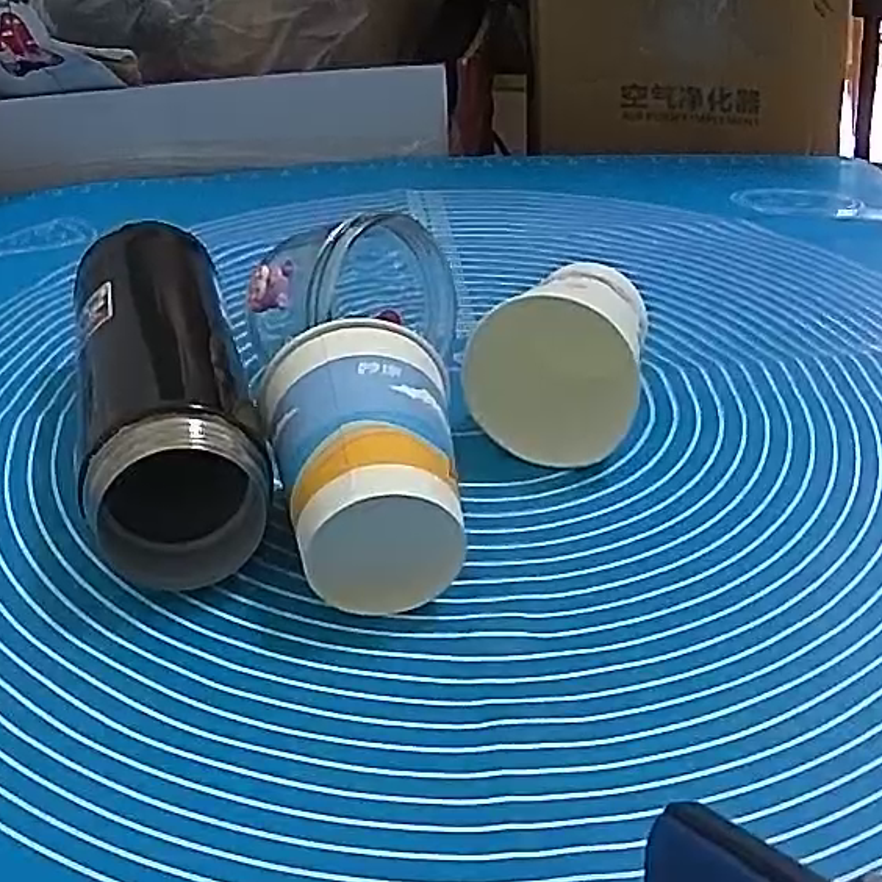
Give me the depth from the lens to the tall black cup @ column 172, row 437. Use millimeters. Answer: 372
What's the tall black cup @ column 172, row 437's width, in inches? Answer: 2.4
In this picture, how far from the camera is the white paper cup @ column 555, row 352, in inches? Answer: 16.7
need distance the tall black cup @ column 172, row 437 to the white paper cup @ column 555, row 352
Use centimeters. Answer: 15.2
